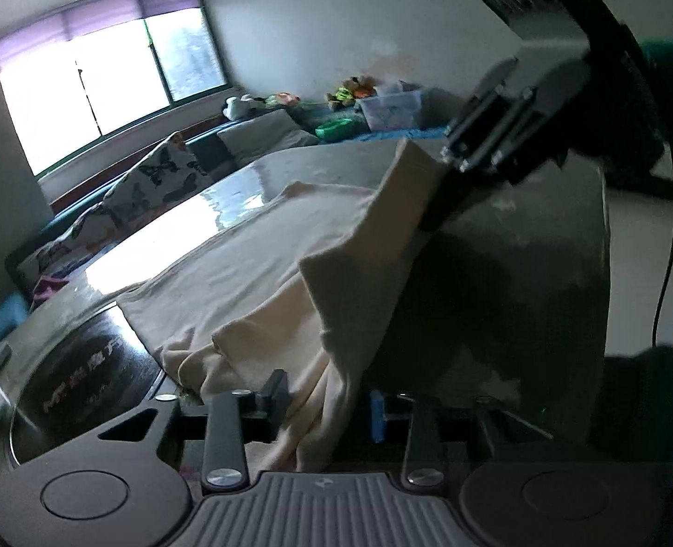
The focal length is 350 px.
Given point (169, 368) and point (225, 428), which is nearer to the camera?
point (225, 428)

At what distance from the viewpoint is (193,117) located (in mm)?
2517

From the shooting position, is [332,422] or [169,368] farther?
[169,368]

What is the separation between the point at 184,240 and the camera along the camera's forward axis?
0.427 metres

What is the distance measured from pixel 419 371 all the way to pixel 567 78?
185 mm

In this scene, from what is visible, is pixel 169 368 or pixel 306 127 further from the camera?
pixel 306 127

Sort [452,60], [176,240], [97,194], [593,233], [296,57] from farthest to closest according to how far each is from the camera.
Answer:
1. [296,57]
2. [452,60]
3. [97,194]
4. [176,240]
5. [593,233]

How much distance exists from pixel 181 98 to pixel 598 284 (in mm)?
3121

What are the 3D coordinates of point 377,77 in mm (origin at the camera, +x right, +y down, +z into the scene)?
(291, -1345, 2078)

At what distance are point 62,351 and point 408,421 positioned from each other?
359mm

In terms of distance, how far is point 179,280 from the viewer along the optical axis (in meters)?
0.315

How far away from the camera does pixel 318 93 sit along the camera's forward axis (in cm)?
241.3

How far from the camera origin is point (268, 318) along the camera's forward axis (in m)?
0.204

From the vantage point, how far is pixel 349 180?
0.445 m

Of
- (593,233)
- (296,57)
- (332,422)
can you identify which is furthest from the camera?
(296,57)

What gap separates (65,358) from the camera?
260 mm

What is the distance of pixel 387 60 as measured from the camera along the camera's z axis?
6.418ft

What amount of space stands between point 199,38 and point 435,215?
10.877 feet

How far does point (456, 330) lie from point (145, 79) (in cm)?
303.9

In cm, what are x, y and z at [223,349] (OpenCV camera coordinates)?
(-6.3, 4.2, 18.3)

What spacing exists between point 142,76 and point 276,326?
117.34 inches

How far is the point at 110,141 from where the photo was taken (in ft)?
6.604

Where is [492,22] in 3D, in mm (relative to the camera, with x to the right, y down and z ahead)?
(895, -1448, 1429)
